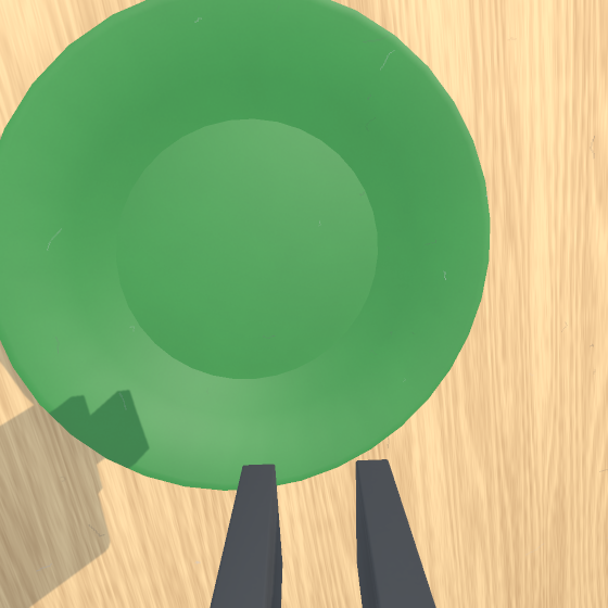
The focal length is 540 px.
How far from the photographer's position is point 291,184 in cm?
21.1

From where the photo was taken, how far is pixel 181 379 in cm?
21.9

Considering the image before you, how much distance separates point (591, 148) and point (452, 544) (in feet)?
0.682

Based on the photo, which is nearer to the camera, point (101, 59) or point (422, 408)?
point (101, 59)

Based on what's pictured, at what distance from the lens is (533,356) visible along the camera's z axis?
0.873 ft

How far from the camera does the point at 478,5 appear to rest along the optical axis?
0.700 feet

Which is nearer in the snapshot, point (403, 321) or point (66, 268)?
point (66, 268)

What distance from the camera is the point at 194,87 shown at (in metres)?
0.188

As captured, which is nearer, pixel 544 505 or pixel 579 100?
pixel 579 100

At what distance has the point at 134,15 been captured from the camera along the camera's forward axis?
0.541 ft

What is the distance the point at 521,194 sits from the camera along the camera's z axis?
0.241 m

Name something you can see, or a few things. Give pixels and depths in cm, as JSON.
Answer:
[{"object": "plate", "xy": [238, 238], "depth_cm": 21.1}]

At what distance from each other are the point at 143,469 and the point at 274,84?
5.94 inches

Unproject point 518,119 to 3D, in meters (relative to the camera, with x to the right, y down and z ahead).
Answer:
(0.091, -0.078, 0.231)

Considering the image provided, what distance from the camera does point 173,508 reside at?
0.241 meters

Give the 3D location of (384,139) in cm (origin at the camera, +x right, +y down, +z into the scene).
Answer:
(3.1, -6.3, 20.7)

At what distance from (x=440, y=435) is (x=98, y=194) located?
18.9 cm

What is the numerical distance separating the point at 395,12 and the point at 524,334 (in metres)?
0.155
